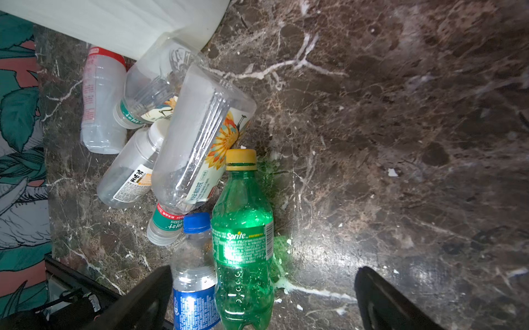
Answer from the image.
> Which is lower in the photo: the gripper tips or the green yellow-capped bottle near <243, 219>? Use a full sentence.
The gripper tips are lower in the photo.
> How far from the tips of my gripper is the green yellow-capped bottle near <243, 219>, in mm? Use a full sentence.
The distance from the fingertips to the green yellow-capped bottle near <243, 219> is 71 mm.
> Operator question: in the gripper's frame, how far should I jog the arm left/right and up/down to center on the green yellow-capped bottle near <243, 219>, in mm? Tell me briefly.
Go 17 mm left and 21 mm down.
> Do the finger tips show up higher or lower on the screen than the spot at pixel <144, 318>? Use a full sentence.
The finger tips are higher in the image.
